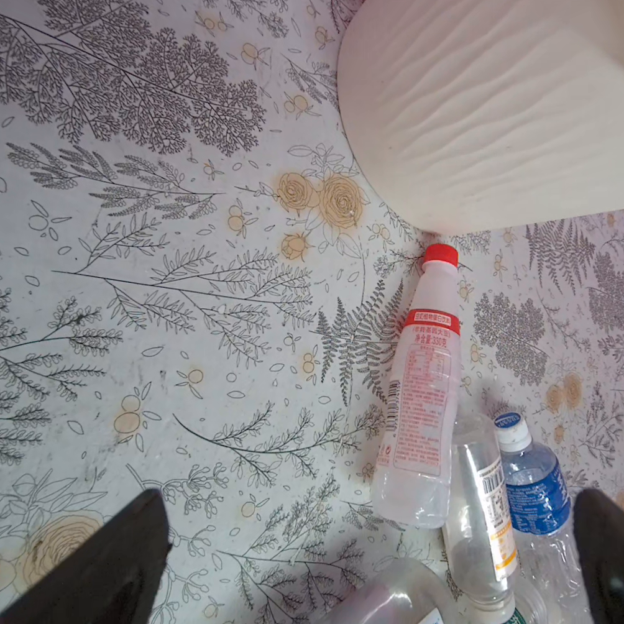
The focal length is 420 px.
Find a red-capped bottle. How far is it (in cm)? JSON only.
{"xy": [410, 493], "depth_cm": 28.2}
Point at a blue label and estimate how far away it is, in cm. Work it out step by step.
Location: (538, 504)
Opposite edges: (532, 483), (547, 534)
Span in the image = √((547 - 532)² + (534 - 483)²) = 53 px
True span ≈ 4.7 cm
Depth = focal length · true span / span in the image = 420 · 4.7 / 53 = 37.2 cm
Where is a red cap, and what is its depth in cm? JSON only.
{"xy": [439, 252], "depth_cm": 36.5}
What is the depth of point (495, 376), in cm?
42.8
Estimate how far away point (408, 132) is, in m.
0.291
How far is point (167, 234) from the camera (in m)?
0.262
